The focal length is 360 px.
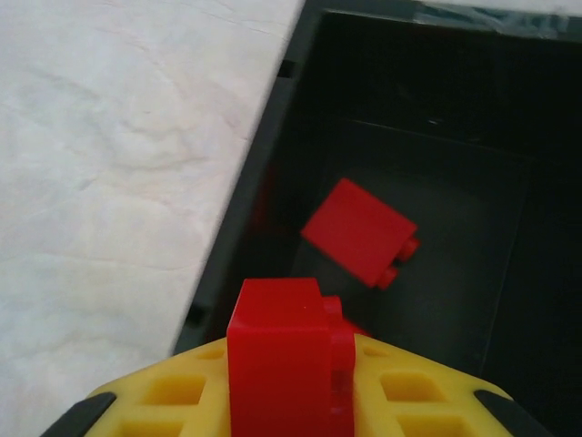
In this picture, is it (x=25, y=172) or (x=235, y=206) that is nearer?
(x=235, y=206)

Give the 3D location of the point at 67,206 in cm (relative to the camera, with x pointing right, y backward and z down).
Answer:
(-14.4, -23.3, -0.9)

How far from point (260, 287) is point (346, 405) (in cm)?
3.1

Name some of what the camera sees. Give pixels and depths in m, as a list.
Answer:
- fallen red lego (359,232): 0.153 m
- held red lego (284,355): 0.061 m

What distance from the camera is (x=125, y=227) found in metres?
0.220

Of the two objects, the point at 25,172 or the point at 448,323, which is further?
the point at 25,172

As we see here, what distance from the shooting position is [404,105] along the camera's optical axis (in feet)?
0.569

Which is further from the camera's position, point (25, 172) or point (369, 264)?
point (25, 172)

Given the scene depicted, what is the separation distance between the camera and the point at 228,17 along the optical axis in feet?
0.777

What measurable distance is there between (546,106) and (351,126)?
8.8cm

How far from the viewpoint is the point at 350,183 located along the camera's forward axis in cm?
15.8

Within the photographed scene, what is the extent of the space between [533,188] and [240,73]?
17.4 centimetres

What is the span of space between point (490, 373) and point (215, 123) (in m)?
0.194

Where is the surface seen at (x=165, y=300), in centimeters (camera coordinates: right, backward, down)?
(-6.9, -20.3, 4.6)

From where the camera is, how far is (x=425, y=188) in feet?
0.591

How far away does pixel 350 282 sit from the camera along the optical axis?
0.583ft

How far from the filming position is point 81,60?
259 millimetres

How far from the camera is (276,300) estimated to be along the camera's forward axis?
0.244ft
